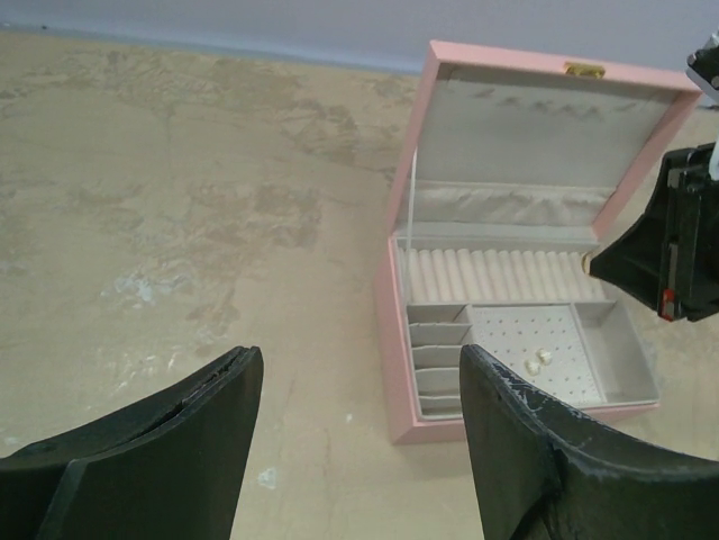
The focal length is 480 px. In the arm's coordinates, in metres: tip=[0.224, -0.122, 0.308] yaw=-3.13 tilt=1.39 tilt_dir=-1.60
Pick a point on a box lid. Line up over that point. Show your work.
Box lid: pixel (540, 129)
Where the gripper would land: (302, 491)
Error right in the image ≈ 0.163 m
Error up in the image ≈ 0.255 m
Image right, in the arm's axes = (cos(yaw), sin(yaw)) = (cos(-3.13), sin(-3.13)) = (-1.000, -0.012)
Image up, in the arm's axes = (-sin(yaw), cos(yaw)) = (0.012, -1.000)
Move = error right × image right + error up × image up = 0.163 × (-1.000, -0.012) + 0.255 × (0.012, -1.000) = (-0.160, -0.257) m
Goal = tip + move = (0.224, -0.122) + (-0.160, -0.257) = (0.064, -0.379) m
Distance to move = √((-0.160)² + (-0.257)²) = 0.303 m
Lined up to begin with (within 0.02 m)? 0.303 ≥ 0.02, so no
